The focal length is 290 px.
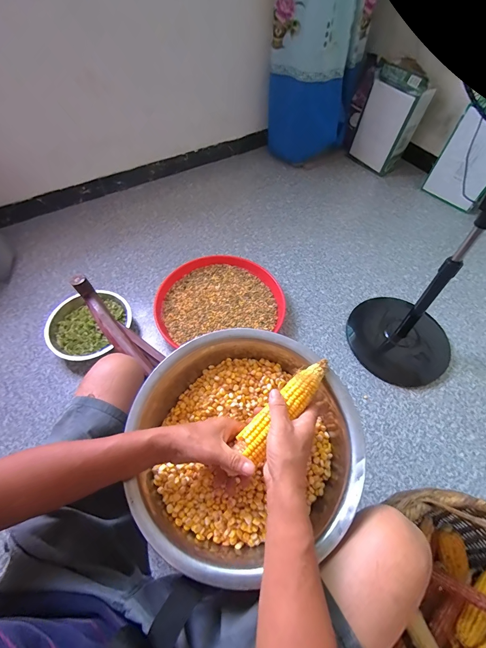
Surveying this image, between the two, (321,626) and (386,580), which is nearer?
(321,626)

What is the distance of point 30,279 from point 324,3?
1.616 meters

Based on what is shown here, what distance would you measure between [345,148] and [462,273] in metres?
1.018

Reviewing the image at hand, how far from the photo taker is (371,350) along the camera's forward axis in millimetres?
1186

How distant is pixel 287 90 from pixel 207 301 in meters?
1.177

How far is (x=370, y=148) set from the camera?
161.4 centimetres

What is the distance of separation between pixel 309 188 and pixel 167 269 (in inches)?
36.41

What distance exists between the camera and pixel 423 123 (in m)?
1.601

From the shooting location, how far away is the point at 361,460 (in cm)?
40.5

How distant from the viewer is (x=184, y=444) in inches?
15.41

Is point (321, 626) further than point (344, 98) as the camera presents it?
No

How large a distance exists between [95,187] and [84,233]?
0.856 ft

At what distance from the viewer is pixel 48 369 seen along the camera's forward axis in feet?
3.126

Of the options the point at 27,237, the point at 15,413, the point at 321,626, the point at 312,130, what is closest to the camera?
the point at 321,626

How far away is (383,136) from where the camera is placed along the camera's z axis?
60.05 inches

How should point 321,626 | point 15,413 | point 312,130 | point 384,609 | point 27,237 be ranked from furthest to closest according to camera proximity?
point 312,130 → point 27,237 → point 15,413 → point 384,609 → point 321,626

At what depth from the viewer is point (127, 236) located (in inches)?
52.10

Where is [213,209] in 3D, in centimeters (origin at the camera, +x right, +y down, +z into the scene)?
(-14.6, -56.8, 145.2)

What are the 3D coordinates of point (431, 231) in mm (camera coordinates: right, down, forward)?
(902, -440, 1396)

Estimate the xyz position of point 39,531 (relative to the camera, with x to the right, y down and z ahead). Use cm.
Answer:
(-26.9, 27.4, 38.6)

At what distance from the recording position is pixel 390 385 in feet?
3.245

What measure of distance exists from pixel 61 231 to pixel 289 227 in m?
1.024

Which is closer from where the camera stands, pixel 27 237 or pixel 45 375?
pixel 45 375
